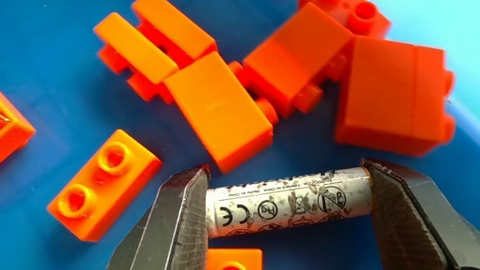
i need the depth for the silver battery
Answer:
0.090 meters.
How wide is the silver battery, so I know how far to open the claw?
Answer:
0.013 meters.
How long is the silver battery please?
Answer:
0.047 meters.
